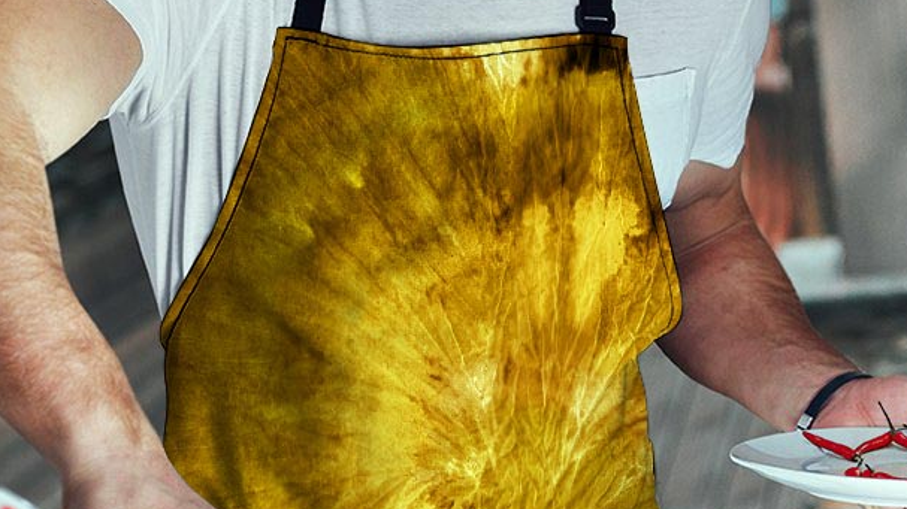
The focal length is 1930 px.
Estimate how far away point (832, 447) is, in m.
1.866
